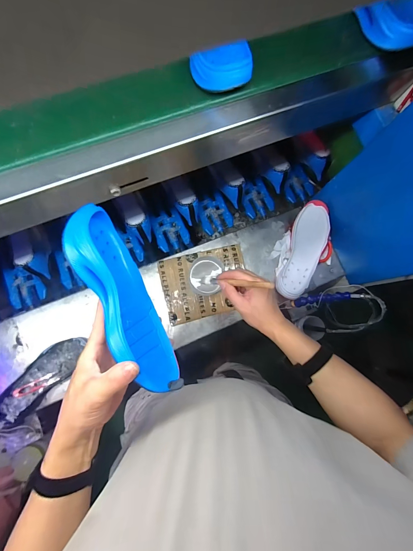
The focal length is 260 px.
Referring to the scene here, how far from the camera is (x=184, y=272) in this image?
720 mm

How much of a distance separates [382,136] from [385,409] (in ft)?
1.633

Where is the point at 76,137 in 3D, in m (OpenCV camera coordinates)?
(-0.177, -0.188, 0.353)

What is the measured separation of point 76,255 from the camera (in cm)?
30.6

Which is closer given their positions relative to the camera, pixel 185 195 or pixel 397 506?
pixel 397 506

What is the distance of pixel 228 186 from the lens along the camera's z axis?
2.417ft

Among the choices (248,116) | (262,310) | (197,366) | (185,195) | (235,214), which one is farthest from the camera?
(197,366)

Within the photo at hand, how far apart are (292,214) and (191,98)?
512 millimetres

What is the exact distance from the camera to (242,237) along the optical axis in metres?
0.765

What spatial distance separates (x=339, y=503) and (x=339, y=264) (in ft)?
2.231

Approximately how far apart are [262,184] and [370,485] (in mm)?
780

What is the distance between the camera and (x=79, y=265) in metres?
0.309

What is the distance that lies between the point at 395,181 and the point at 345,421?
1.602 feet

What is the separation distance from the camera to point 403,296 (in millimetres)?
1369

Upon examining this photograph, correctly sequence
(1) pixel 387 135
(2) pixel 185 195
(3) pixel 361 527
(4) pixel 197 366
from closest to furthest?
1. (3) pixel 361 527
2. (1) pixel 387 135
3. (2) pixel 185 195
4. (4) pixel 197 366

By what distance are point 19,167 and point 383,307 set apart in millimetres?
791

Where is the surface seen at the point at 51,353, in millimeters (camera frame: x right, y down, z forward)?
(-394, 198, 658)

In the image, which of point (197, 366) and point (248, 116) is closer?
point (248, 116)

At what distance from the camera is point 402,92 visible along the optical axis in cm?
48.5

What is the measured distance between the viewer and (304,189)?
864 millimetres

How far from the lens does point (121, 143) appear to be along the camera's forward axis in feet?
1.143

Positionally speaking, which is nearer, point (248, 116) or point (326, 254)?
point (248, 116)

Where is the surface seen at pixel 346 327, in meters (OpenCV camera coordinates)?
(0.439, 0.164, 0.814)
